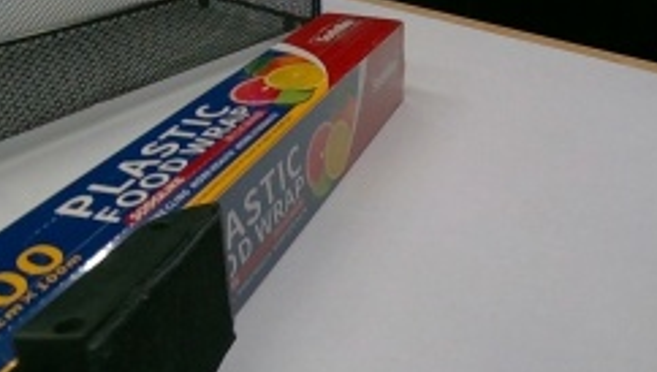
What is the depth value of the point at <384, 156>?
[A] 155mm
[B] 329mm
B
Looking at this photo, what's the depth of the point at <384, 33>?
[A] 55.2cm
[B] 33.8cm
B
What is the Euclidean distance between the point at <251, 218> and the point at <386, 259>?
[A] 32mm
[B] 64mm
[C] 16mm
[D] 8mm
B
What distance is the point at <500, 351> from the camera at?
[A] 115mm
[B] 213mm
B
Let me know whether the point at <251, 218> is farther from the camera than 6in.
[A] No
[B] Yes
B
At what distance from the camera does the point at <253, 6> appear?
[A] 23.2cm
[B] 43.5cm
B
